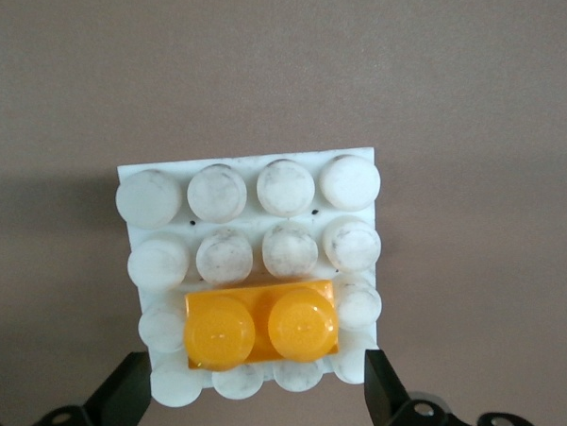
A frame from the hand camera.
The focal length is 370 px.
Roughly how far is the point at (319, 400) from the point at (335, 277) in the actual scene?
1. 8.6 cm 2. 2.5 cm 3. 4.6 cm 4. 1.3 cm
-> 1. 8.6 cm
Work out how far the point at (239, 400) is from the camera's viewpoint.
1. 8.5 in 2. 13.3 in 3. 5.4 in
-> 1. 8.5 in
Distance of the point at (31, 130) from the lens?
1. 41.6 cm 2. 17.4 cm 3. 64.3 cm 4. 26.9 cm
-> 2. 17.4 cm
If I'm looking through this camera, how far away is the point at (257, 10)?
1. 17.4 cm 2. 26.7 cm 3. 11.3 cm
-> 1. 17.4 cm
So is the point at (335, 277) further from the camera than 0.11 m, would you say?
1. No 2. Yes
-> 2. Yes
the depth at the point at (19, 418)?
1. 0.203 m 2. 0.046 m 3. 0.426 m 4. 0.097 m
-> 1. 0.203 m
